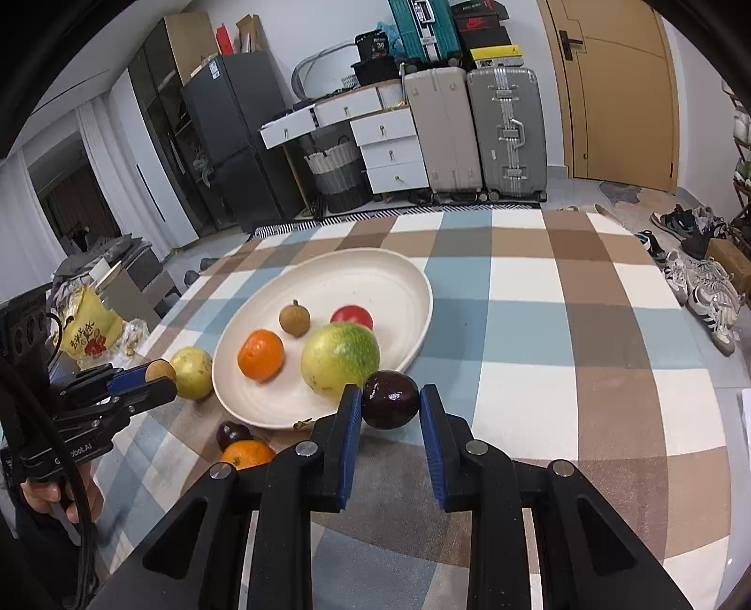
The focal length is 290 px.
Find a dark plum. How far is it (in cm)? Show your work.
Pixel: (391, 399)
Opposite edges: (390, 370), (390, 429)
Size in pixels = 429 − 370 = 59 px
Actual size ≈ 2.6 cm
Depth = focal length × actual size ÷ size in pixels = 290 × 2.6 ÷ 59 = 12.8 cm
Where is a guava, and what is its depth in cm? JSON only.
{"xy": [341, 359], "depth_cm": 16.2}
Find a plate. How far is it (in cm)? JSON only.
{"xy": [404, 286], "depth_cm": 25.5}
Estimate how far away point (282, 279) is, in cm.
29.5
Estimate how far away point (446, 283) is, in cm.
25.8
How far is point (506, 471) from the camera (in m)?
0.06
